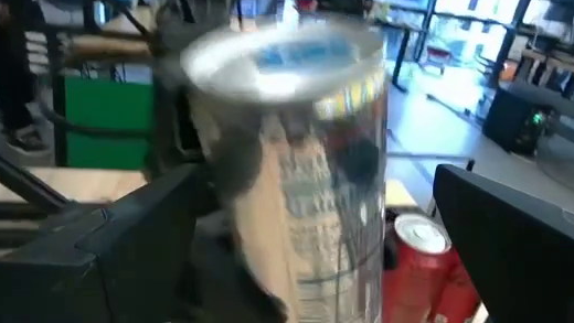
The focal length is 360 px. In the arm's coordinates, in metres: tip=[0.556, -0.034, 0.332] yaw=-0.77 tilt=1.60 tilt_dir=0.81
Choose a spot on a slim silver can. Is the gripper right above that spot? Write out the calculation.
Slim silver can: pixel (312, 130)
Spot straight below the gripper: (321, 207)
Gap right in the image ≈ -0.007 m
Gap up in the image ≈ -0.004 m
Image right, in the arm's axes = (cos(yaw), sin(yaw)) = (cos(-0.77), sin(-0.77)) = (0.718, -0.696)
Image up, in the arm's axes = (-sin(yaw), cos(yaw)) = (0.696, 0.718)
Move = gap right · image right + gap up · image up = -0.007 · (0.718, -0.696) + (-0.004) · (0.696, 0.718) = (-0.008, 0.002) m
Goal = tip + move = (0.556, -0.034) + (-0.008, 0.002) = (0.548, -0.032) m
Distance to move = √((-0.008)² + 0.002²) = 0.008 m
Lined up (within 0.02 m)? 0.008 < 0.02, so yes
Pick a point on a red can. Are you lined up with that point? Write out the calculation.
Red can: pixel (413, 283)
Spot straight below the gripper: (321, 207)
Gap right in the image ≈ 0.128 m
Gap up in the image ≈ 0.166 m (as if seen from straight overhead; perspective puts the point's pixel below the landing spot)
Image right, in the arm's axes = (cos(yaw), sin(yaw)) = (cos(-0.77), sin(-0.77)) = (0.718, -0.696)
Image up, in the arm's axes = (-sin(yaw), cos(yaw)) = (0.696, 0.718)
Move = gap right · image right + gap up · image up = 0.128 · (0.718, -0.696) + 0.166 · (0.696, 0.718) = (0.207, 0.030) m
Goal = tip + move = (0.556, -0.034) + (0.207, 0.030) = (0.763, -0.004) m
Distance to move = √(0.207² + 0.030²) = 0.209 m
Lined up (within 0.02 m)? 0.209 ≥ 0.02, so no
